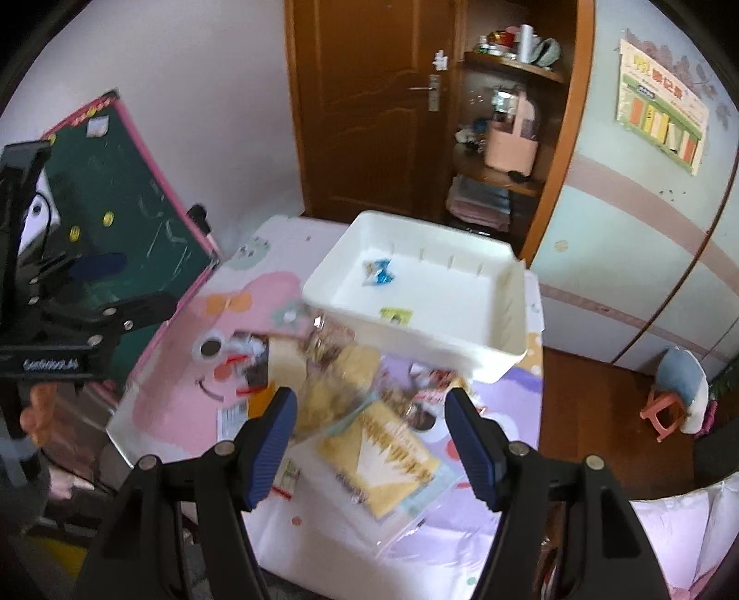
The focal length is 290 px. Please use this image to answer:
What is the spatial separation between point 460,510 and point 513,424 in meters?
0.144

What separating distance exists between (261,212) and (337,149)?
1.851 feet

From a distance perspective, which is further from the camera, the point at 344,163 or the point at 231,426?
the point at 344,163

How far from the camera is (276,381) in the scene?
35.9 centimetres

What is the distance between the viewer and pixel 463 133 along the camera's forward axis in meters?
1.027

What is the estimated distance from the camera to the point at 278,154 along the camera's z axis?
1.337 m

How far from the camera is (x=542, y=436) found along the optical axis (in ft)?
3.072

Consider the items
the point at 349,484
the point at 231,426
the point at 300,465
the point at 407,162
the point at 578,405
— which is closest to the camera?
the point at 349,484

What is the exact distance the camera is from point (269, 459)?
0.083m

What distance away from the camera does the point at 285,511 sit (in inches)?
10.93

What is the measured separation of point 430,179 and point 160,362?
1446 millimetres

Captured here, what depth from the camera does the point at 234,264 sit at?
22.37 inches

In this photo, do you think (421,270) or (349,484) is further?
(421,270)

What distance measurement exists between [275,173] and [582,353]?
6.289 ft

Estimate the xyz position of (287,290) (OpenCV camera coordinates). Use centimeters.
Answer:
(-15.4, -5.2, 51.4)

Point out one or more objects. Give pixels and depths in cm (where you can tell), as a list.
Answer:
- blue-wrapped candy (380, 273): 49.9 cm
- small green packet (396, 315)
- white plastic storage bin (504, 351)
- yellow snack bag (388, 457): 26.7 cm

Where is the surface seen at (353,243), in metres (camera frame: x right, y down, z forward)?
(-0.032, -0.139, 0.514)

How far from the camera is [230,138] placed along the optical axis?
97.0 centimetres
